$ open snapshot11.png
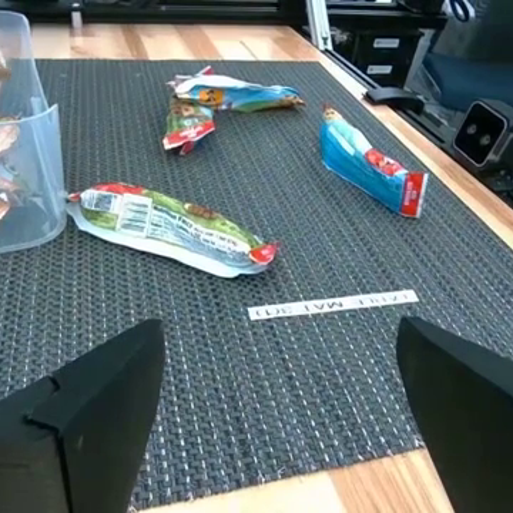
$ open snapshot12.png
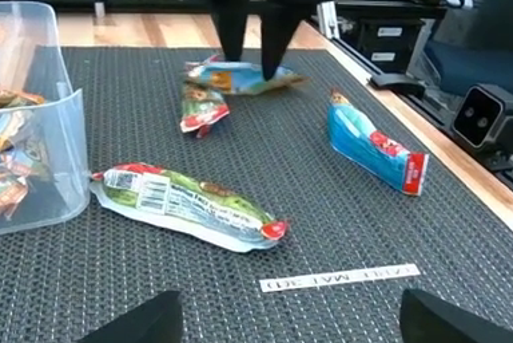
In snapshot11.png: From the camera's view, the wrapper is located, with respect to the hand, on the left.
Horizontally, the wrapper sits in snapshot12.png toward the left.
